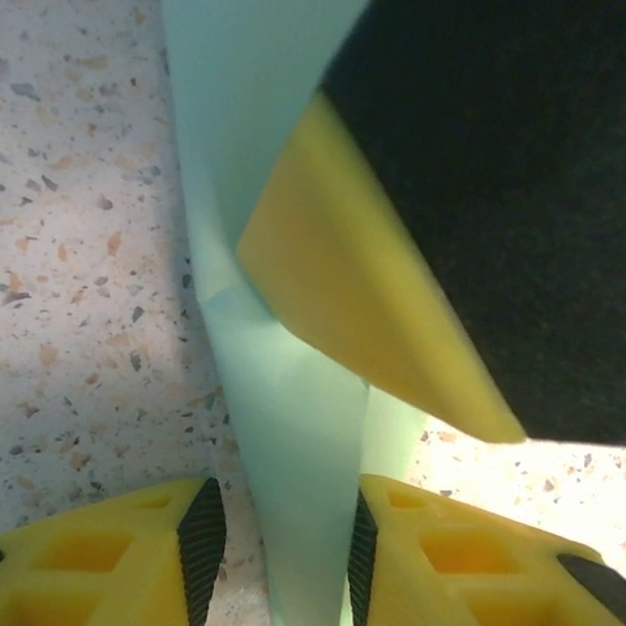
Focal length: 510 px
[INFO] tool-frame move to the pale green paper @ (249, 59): 0.5 cm to the left, 7.2 cm up, 2.7 cm forward
